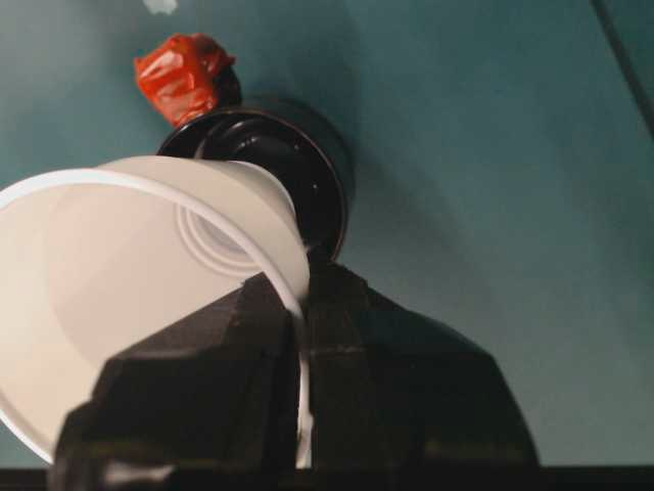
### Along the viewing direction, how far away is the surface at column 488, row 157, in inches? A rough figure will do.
11

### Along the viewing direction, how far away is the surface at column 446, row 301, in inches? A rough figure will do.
11

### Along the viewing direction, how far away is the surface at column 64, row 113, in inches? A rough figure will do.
11

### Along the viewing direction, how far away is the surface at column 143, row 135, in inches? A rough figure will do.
11

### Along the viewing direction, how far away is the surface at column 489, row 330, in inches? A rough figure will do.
12

